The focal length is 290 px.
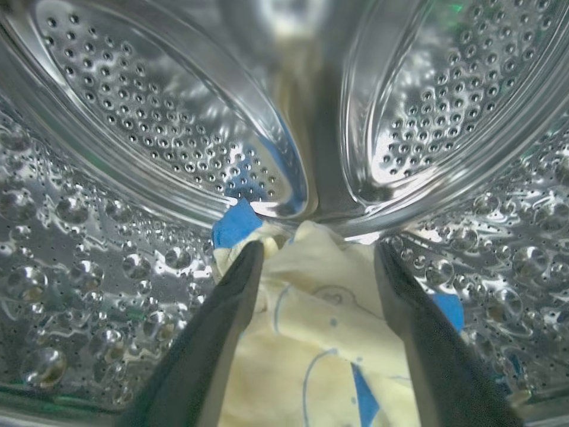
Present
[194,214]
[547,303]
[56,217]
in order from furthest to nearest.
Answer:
1. [194,214]
2. [56,217]
3. [547,303]

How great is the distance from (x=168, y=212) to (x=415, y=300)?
12.04 inches

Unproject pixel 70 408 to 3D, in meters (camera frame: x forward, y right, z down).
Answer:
(0.183, -0.127, 0.116)

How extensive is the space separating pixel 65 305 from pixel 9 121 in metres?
0.15

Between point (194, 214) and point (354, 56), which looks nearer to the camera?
point (354, 56)

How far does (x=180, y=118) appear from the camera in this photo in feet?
0.94

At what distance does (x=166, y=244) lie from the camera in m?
0.31

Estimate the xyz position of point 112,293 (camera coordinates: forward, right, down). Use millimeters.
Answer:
(252, -138, 65)

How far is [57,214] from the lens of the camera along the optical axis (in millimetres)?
253

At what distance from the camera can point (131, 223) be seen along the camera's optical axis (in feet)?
0.98

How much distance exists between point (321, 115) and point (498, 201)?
0.18 metres

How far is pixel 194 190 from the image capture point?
0.34 metres

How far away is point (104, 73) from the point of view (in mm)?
260

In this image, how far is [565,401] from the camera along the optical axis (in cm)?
14.4

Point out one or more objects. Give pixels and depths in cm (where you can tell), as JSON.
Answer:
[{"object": "drum", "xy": [58, 266], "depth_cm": 23.7}, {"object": "clothes", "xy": [319, 332]}]

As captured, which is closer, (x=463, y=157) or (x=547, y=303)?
(x=547, y=303)

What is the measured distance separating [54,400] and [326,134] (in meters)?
0.27

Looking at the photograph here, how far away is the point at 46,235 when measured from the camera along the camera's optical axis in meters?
0.24
